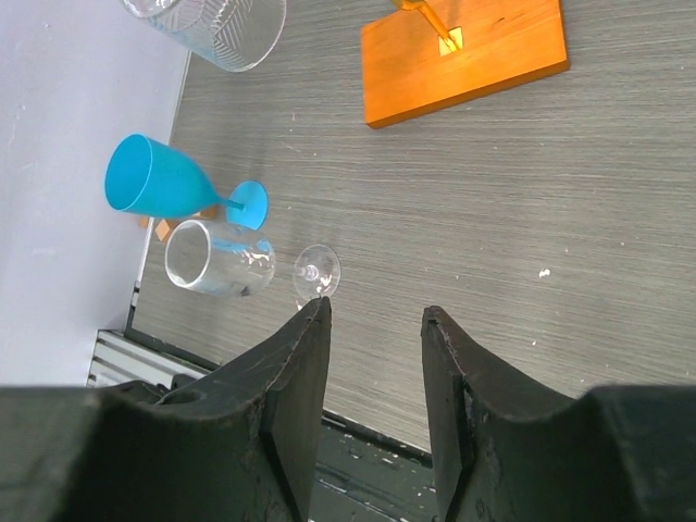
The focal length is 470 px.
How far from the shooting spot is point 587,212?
39.3 cm

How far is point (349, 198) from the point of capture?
0.541 meters

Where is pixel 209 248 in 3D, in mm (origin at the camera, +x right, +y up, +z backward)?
(-112, 10, -394)

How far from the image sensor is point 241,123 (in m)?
0.663

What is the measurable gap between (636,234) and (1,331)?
790mm

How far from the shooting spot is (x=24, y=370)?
2.340ft

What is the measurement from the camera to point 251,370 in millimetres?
92

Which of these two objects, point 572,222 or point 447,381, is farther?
point 572,222

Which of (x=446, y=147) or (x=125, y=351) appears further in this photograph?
(x=125, y=351)

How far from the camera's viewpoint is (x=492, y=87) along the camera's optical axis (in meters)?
0.443

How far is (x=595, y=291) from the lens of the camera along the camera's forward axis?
38.2 cm

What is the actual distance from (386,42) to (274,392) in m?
0.510

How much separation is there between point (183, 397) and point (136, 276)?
2.655 feet

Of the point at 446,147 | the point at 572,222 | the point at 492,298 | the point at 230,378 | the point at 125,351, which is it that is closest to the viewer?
the point at 230,378

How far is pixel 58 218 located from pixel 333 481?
0.549 m

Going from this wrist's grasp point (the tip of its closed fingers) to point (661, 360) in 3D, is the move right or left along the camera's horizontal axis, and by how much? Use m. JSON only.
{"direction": "right", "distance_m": 0.238}

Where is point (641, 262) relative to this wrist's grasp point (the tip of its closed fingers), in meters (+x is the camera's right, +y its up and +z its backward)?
(0.231, 0.016, -0.215)

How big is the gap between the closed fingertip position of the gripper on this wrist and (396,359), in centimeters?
34.5

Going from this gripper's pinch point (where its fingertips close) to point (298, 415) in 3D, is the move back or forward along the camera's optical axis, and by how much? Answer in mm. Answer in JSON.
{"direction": "back", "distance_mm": 56}

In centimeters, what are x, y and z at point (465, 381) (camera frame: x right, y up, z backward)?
(2.1, -2.2, -8.3)

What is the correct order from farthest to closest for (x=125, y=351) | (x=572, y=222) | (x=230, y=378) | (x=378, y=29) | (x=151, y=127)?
(x=151, y=127) > (x=125, y=351) > (x=378, y=29) > (x=572, y=222) > (x=230, y=378)

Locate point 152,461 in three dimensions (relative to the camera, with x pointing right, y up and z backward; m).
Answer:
(-0.017, -0.018, -0.043)

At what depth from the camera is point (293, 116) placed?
1.995ft

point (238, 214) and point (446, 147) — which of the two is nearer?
point (446, 147)

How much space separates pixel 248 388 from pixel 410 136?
0.458m

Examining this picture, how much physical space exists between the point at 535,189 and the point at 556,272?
0.079 meters

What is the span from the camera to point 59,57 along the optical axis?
2.253ft
